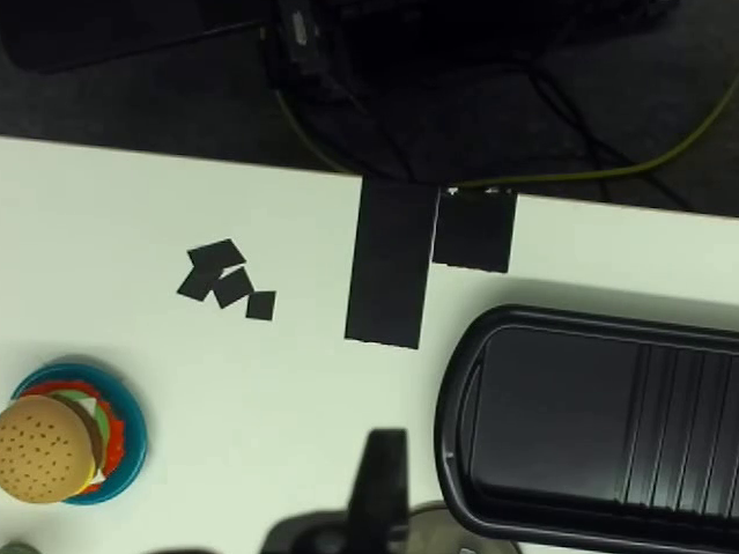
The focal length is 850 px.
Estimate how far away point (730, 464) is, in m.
0.558
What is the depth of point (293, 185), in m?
0.542
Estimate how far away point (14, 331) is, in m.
0.571
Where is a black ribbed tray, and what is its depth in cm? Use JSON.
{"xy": [641, 436], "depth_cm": 55.7}
